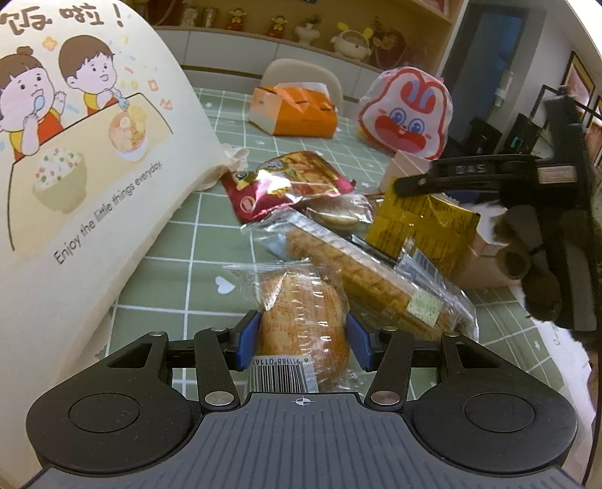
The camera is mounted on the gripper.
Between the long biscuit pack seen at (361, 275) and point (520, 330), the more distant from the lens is point (520, 330).
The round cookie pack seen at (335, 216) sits 28 cm from the camera.
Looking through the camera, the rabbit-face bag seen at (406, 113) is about 52 cm away.
